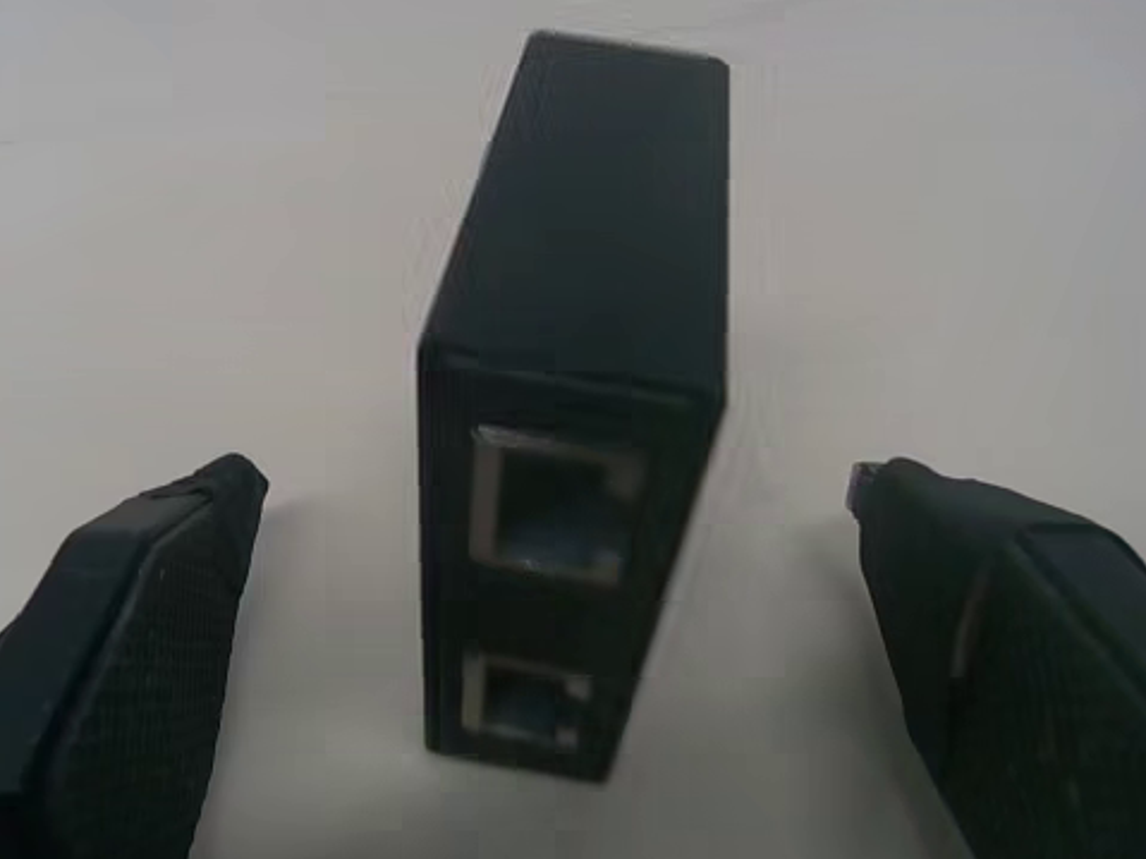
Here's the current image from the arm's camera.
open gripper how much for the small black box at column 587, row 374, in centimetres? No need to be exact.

About 2 centimetres.

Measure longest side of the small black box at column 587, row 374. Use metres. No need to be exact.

close to 0.07 metres

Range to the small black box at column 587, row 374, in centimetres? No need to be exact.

6 centimetres, roughly.

